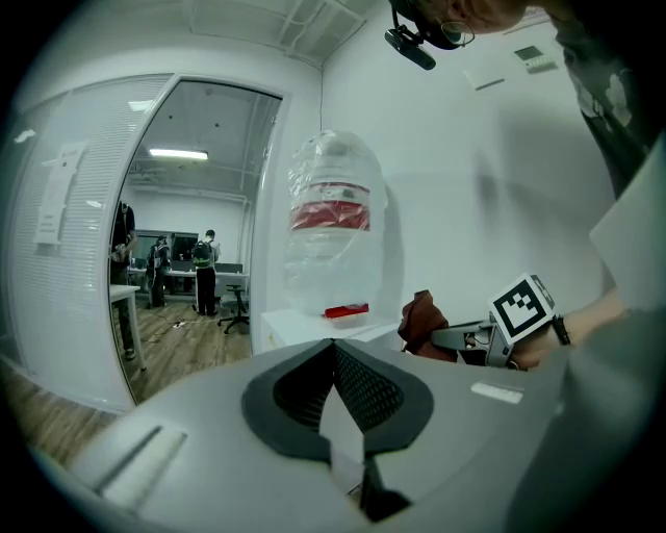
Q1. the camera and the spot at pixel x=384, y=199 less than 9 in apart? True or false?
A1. false

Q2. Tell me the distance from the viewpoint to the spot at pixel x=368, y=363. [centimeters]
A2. I'd estimate 7.2 cm.

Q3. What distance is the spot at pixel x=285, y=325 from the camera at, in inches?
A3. The depth is 13.4 in.

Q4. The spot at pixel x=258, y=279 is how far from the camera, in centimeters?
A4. That's 82.8 cm.

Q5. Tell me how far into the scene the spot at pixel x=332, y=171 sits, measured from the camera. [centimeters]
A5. Looks like 30.3 cm.

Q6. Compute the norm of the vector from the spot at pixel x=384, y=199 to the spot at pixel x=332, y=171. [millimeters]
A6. approx 160 mm

